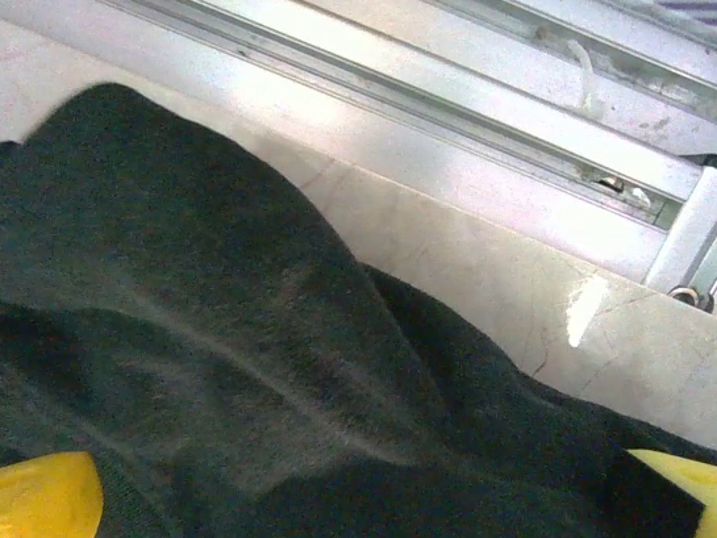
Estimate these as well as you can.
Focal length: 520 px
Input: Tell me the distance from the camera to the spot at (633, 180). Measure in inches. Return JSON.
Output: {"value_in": 5.4}
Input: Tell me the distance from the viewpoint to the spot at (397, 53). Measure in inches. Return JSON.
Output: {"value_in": 5.2}
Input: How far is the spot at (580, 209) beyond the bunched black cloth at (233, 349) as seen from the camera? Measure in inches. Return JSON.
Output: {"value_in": 1.7}
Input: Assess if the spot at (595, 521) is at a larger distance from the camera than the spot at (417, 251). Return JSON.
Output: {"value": false}
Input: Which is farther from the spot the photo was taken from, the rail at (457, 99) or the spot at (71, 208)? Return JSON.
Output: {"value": "rail at (457, 99)"}
